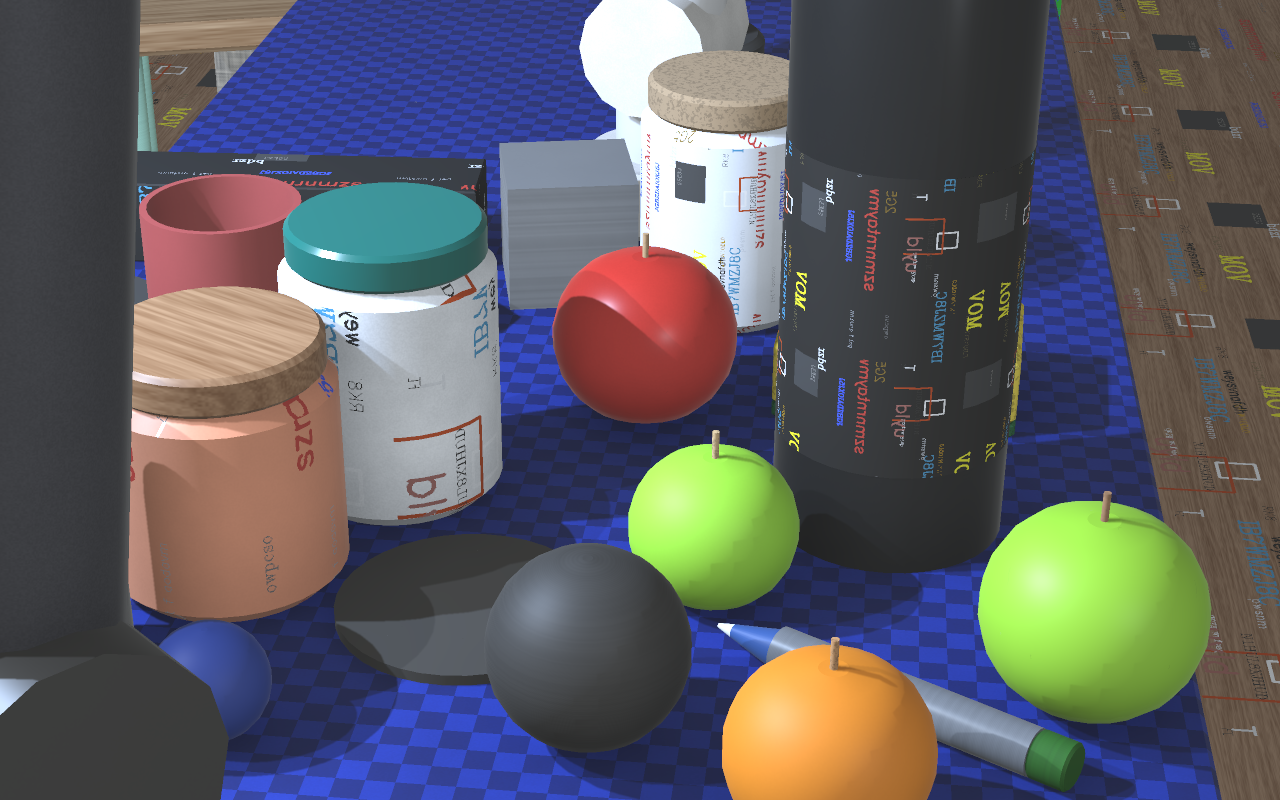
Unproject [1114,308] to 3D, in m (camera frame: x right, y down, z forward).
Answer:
(0.221, -0.043, 1.005)

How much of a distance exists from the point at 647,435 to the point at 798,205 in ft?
0.54

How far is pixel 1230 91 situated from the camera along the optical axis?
127.04 inches

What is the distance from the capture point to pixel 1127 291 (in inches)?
101.61

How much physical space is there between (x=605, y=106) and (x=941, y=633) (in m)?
0.56

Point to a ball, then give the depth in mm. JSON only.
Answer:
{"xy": [588, 647], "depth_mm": 660}

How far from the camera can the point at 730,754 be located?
639 mm

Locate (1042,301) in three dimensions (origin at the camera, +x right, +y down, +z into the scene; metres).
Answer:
(0.188, -0.046, 1.012)

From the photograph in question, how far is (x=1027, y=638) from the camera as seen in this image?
68.6 cm

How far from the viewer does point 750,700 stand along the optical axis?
25.13 inches

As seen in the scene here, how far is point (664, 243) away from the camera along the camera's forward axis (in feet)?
3.17

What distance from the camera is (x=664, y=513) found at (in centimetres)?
74.7

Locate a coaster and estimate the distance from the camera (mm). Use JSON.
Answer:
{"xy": [429, 605], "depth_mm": 768}

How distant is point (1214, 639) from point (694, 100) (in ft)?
3.78

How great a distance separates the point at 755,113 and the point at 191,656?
1.225ft

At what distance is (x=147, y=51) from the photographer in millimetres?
1984

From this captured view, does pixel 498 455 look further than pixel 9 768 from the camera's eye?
Yes

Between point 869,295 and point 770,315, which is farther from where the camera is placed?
point 770,315

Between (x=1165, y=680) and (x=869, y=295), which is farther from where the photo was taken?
(x=869, y=295)
